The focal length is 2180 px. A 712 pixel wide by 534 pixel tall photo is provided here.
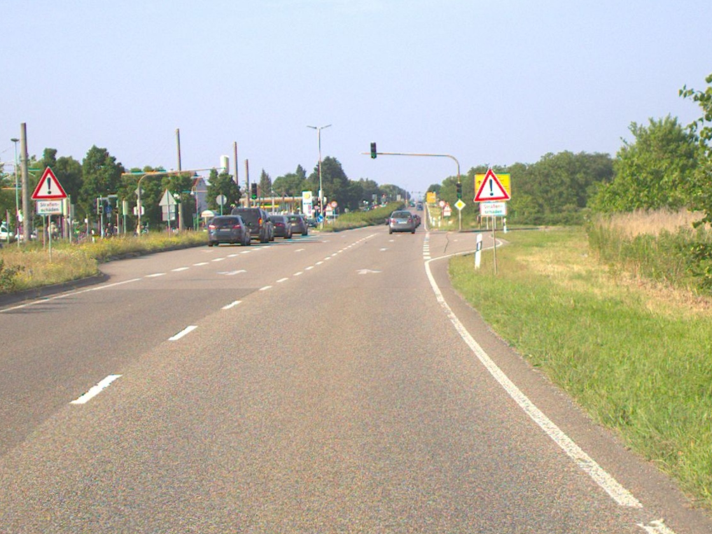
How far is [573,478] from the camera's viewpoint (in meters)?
12.4

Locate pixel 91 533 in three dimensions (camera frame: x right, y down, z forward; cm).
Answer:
(-125, 125, 1029)

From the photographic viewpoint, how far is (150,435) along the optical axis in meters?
14.7

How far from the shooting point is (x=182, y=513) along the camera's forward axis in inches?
430

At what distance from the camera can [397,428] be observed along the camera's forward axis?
1511 centimetres

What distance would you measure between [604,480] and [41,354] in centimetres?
1161

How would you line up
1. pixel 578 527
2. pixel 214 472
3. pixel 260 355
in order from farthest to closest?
1. pixel 260 355
2. pixel 214 472
3. pixel 578 527

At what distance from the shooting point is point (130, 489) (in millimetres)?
11888

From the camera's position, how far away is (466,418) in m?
16.0

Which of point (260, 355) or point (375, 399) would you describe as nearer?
point (375, 399)

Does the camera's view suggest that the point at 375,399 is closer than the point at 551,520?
No

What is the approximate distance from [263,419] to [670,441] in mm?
3390

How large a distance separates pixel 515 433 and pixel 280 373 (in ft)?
17.9

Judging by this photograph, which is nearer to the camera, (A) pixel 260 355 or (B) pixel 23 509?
(B) pixel 23 509

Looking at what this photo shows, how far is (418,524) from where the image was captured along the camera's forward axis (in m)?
10.6

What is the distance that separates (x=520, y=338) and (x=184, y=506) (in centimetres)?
1486

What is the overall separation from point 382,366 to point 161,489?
932 centimetres

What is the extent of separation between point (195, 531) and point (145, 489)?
1476 mm

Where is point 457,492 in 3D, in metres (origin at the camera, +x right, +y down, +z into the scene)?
(0.55, 1.21, 11.74)

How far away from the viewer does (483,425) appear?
15504mm

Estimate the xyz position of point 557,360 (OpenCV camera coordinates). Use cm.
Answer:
(195, 90, 2121)

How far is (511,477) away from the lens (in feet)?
41.0

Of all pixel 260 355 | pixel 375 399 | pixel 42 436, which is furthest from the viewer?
pixel 260 355
